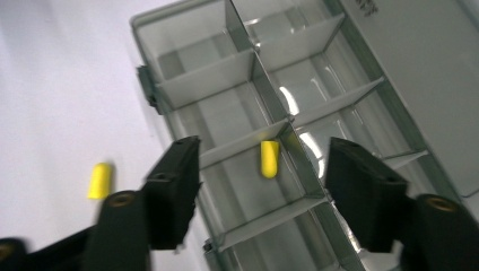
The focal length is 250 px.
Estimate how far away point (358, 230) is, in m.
0.076
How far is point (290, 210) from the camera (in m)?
0.146
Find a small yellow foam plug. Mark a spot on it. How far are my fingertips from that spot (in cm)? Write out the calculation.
Where the fingertips would meet: pixel (258, 149), depth ~ 11.2 cm
Small yellow foam plug: pixel (98, 192), depth ~ 16.0 cm
Forward = object depth - fingertip depth = 16.0 - 11.2 = 4.8 cm
Right of the fingertips ~ -10.1 cm
Down from the fingertips ~ 3.1 cm
Straight-line distance = sqrt(forward**2 + right**2 + down**2) = sqrt(4.8**2 + (-10.1)**2 + 3.1**2) = 11.6 cm
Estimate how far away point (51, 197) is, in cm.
17.1
